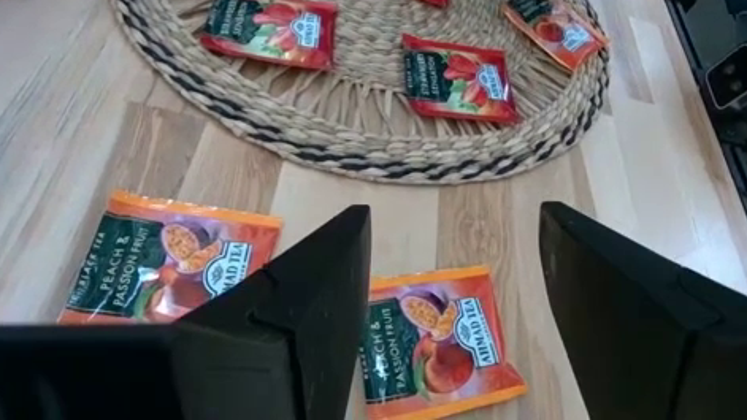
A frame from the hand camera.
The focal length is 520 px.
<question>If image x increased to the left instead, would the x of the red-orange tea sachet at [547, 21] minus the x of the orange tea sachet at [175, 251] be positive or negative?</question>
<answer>Negative.</answer>
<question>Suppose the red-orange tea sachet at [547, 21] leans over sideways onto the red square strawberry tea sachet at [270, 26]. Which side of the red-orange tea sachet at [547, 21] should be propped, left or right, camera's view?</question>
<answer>Left.</answer>
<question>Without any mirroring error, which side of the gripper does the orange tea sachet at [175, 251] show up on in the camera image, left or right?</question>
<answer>Left.</answer>
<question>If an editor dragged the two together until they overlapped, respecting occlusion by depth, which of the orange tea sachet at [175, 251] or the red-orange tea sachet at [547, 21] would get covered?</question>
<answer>The red-orange tea sachet.</answer>
